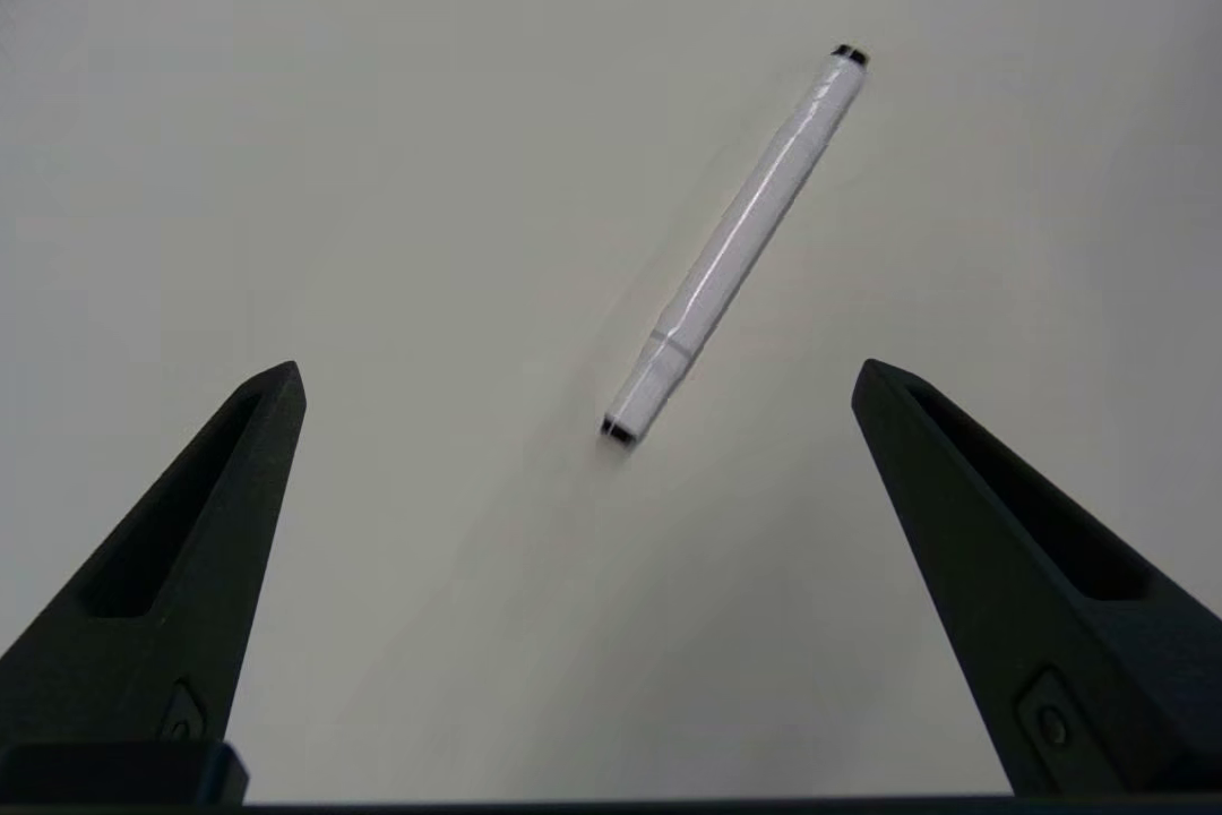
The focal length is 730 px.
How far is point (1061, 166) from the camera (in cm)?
23.9
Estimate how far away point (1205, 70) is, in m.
0.234
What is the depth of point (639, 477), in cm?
25.5
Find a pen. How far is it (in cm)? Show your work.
Position in the image: (736, 240)
Opposite edges: (614, 438), (856, 50)
Span in pixels = √((856 - 614)² + (438 - 50)²) = 457 px
True span ≈ 15.3 cm
Distance = focal length · true span / span in pixels = 730 · 15.3 / 457 = 24.4 cm
